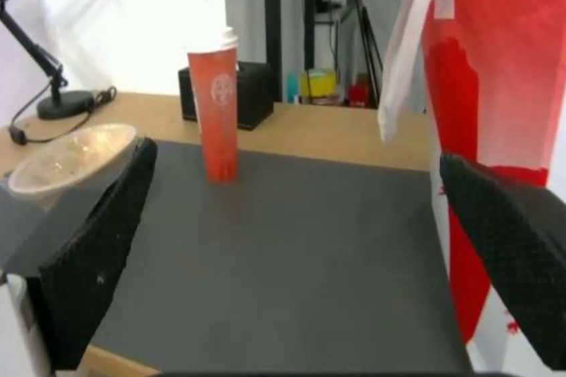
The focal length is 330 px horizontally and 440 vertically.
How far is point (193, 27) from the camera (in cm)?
92.9
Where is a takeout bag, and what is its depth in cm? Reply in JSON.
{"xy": [509, 63], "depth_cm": 21.7}
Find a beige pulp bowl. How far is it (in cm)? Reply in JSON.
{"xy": [68, 158], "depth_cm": 56.2}
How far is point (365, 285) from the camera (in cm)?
37.3
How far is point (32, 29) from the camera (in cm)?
108.9
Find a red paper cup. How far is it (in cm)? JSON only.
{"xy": [214, 114], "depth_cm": 52.5}
